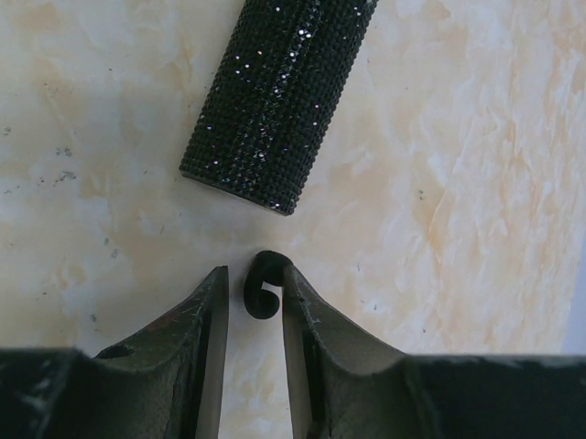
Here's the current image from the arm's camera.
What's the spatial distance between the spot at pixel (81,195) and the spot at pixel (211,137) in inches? About 1.7 inches
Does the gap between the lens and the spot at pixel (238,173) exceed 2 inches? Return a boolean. True
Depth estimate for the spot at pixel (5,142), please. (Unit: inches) About 4.0 inches
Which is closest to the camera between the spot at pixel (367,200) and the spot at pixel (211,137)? The spot at pixel (211,137)
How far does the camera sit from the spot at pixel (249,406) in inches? About 6.8 inches
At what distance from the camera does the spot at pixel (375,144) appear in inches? About 7.5 inches
